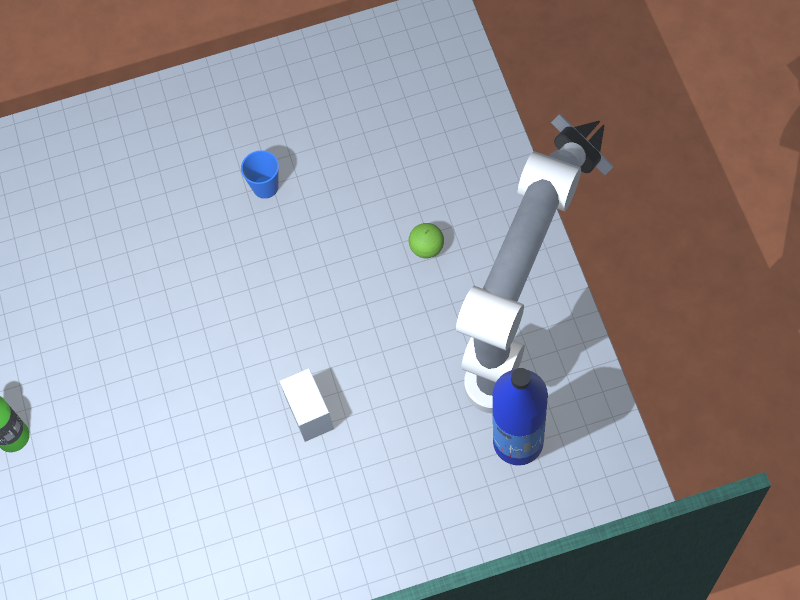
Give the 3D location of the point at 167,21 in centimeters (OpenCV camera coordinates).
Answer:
(-60.2, -72.1, 388.8)

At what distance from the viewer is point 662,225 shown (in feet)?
11.705

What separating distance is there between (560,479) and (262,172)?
80.9 cm

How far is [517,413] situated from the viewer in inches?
93.26

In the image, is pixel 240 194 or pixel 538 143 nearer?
pixel 240 194

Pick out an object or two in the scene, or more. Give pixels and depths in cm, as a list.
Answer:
- bottle [519, 416]: 237.2 cm

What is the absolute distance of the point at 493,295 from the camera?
2.328 meters

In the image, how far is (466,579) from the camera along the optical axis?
195.8 cm

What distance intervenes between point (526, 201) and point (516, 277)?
15.7 centimetres

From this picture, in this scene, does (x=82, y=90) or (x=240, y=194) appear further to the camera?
(x=82, y=90)

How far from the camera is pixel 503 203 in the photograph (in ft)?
9.177

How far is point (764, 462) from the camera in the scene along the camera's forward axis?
3317mm

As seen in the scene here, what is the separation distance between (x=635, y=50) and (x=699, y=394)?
3.034 ft

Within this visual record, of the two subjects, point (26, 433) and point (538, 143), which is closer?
point (26, 433)

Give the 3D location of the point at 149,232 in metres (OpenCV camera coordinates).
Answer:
(-0.470, -0.127, 2.816)

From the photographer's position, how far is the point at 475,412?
2.633m

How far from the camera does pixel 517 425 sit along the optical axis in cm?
240.0

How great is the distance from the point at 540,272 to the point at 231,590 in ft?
2.592
